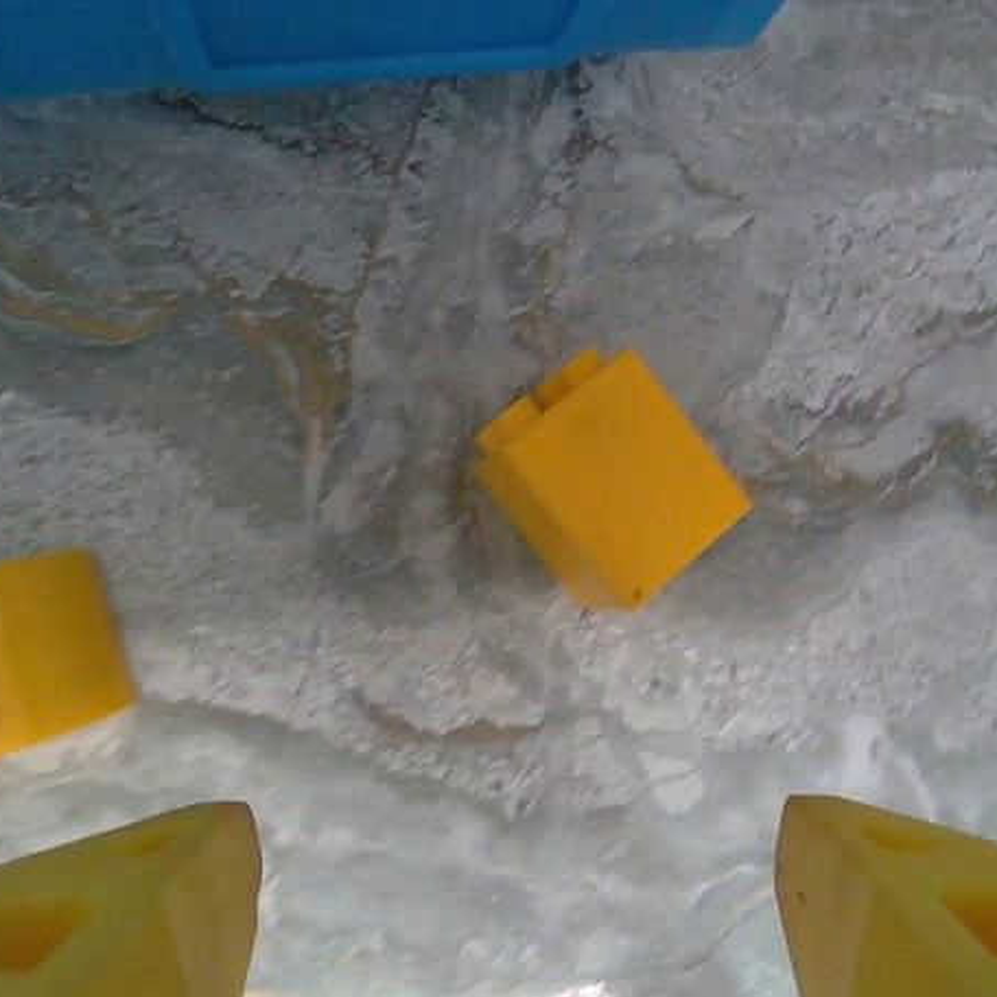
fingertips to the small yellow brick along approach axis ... 8 centimetres.
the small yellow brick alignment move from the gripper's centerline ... 2 centimetres right, 1 centimetre up.
